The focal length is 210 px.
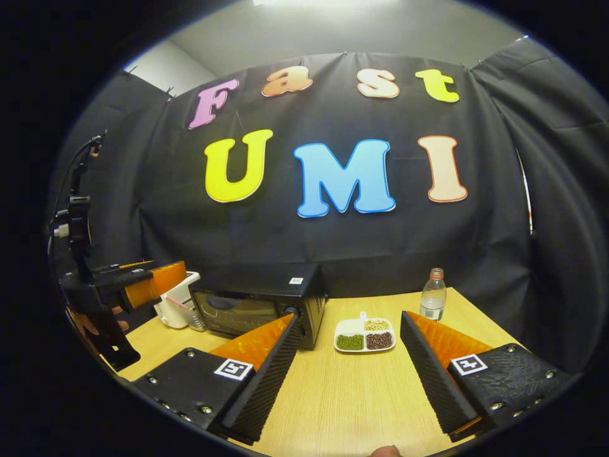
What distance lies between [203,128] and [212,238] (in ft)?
2.072

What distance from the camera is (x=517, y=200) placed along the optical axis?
0.492 meters

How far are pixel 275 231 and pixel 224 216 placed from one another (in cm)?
23.4

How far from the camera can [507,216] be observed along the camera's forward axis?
0.514m

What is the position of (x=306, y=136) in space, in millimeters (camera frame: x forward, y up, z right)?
(721, 405, -7)

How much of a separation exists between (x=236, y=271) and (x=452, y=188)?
2.668ft

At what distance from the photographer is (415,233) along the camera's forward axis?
632 mm

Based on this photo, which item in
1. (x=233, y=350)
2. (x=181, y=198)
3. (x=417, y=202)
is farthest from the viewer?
(x=181, y=198)

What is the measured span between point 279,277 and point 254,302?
0.367 feet

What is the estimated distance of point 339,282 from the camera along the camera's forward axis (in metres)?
0.698

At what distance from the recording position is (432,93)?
2.041 ft

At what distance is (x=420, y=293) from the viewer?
622 mm

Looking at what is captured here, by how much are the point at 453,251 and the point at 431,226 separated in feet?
0.486

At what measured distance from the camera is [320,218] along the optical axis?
0.704 m

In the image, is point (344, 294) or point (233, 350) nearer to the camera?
point (233, 350)

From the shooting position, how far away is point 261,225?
0.755 meters

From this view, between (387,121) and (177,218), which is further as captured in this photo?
(177,218)

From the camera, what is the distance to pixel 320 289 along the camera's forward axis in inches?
23.16

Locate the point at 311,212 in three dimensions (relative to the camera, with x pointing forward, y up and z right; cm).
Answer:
(70.4, 6.3, 2.4)

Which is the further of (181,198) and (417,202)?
(181,198)

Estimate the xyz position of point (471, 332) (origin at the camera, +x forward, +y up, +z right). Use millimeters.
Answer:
(329, -315, 417)

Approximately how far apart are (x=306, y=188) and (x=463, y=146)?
680 mm

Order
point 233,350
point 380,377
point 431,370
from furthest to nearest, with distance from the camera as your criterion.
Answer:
1. point 380,377
2. point 233,350
3. point 431,370
